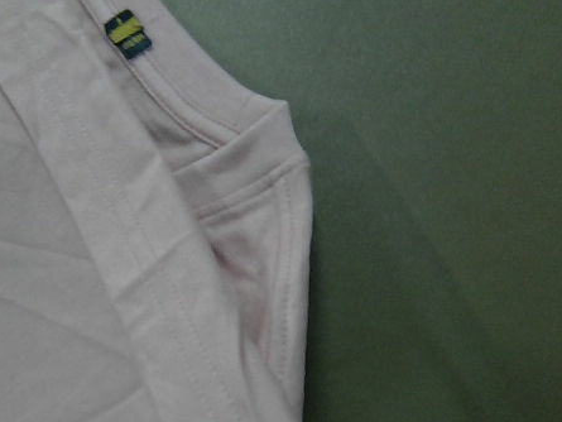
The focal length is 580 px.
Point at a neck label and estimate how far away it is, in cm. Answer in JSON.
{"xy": [126, 32], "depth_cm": 21.3}
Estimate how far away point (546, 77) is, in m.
0.199
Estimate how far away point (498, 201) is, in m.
0.200
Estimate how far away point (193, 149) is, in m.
0.211
